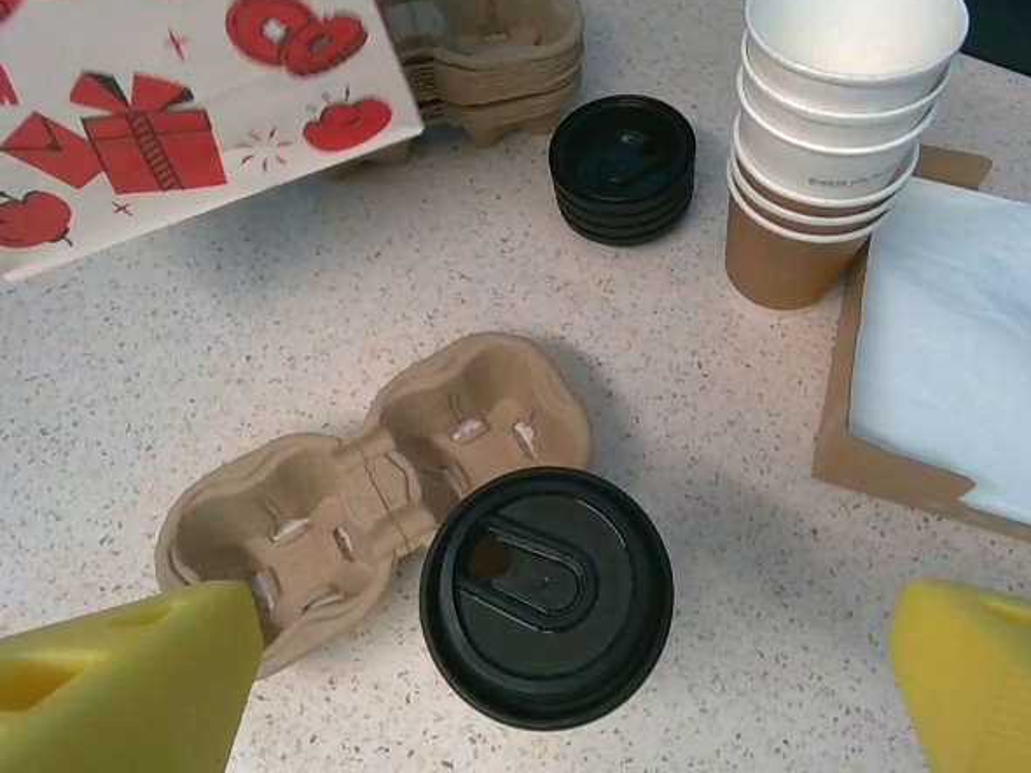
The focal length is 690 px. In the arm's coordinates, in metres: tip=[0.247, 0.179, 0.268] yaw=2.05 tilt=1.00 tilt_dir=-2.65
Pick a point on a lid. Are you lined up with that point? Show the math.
Lid: pixel (546, 590)
Spot straight below the gripper: (584, 705)
Error right in the picture ≈ -0.012 m
Error up in the picture ≈ 0.035 m
Picture right, in the arm's axes = (cos(yaw), sin(yaw)) = (cos(2.05), sin(2.05)) = (-0.461, 0.887)
Picture up, in the arm's axes = (-sin(yaw), cos(yaw)) = (-0.887, -0.461)
Move = error right × picture right + error up × picture up = -0.012 × (-0.461, 0.887) + 0.035 × (-0.887, -0.461) = (-0.026, -0.027) m
Target = tip + move = (0.247, 0.179) + (-0.026, -0.027) = (0.221, 0.152) m
Distance to move = √((-0.026)² + (-0.027)²) = 0.037 m
Lined up (within 0.02 m)? 0.037 ≥ 0.02, so no
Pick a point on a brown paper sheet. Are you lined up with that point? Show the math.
Brown paper sheet: pixel (848, 462)
Spot straight below the gripper: (584, 705)
Error right in the picture ≈ 0.132 m
Error up in the picture ≈ 0.112 m
Picture right, in the arm's axes = (cos(yaw), sin(yaw)) = (cos(2.05), sin(2.05)) = (-0.461, 0.887)
Picture up, in the arm's axes = (-sin(yaw), cos(yaw)) = (-0.887, -0.461)
Move = error right × picture right + error up × picture up = 0.132 × (-0.461, 0.887) + 0.112 × (-0.887, -0.461) = (-0.160, 0.065) m
Target = tip + move = (0.247, 0.179) + (-0.160, 0.065) = (0.087, 0.244) m
Distance to move = √((-0.160)² + 0.065²) = 0.173 m
Lined up (within 0.02 m)? 0.173 ≥ 0.02, so no
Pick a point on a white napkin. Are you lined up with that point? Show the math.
White napkin: pixel (988, 334)
Spot straight below the gripper: (584, 705)
Error right in the picture ≈ 0.224 m
Error up in the picture ≈ 0.183 m
Picture right, in the arm's axes = (cos(yaw), sin(yaw)) = (cos(2.05), sin(2.05)) = (-0.461, 0.887)
Picture up, in the arm's axes = (-sin(yaw), cos(yaw)) = (-0.887, -0.461)
Move = error right × picture right + error up × picture up = 0.224 × (-0.461, 0.887) + 0.183 × (-0.887, -0.461) = (-0.266, 0.114) m
Target = tip + move = (0.247, 0.179) + (-0.266, 0.114) = (-0.019, 0.293) m
Distance to move = √((-0.266)² + 0.114²) = 0.289 m
Lined up (within 0.02 m)? 0.289 ≥ 0.02, so no
